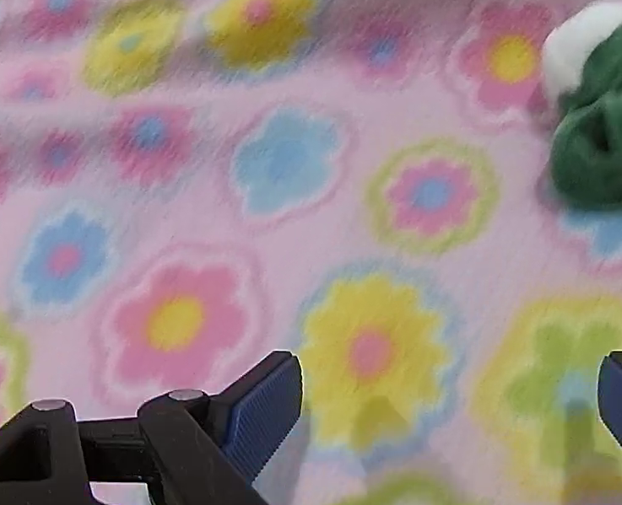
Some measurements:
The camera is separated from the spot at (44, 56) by 28.7 cm.
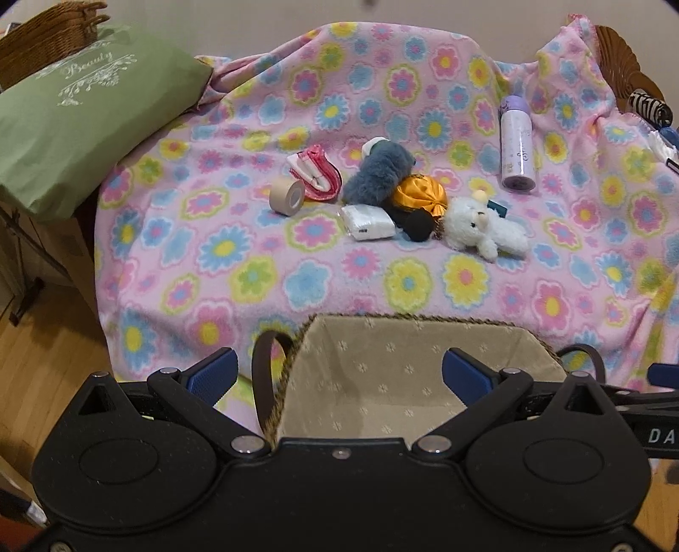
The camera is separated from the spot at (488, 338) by 29.1 cm.
